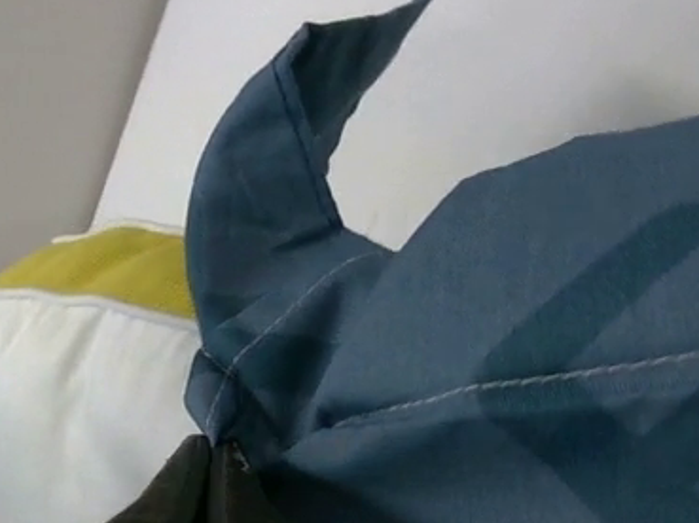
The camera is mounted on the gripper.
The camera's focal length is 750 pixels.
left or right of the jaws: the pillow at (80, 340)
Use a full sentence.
In this image, the pillow at (80, 340) sits on the gripper's left.
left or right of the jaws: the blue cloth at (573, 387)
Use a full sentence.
In this image, the blue cloth at (573, 387) sits on the gripper's right.
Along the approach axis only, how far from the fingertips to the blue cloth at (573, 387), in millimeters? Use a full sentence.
The axial distance from the jaws to the blue cloth at (573, 387) is 7 mm.
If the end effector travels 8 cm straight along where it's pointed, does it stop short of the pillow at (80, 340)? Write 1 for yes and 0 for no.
0
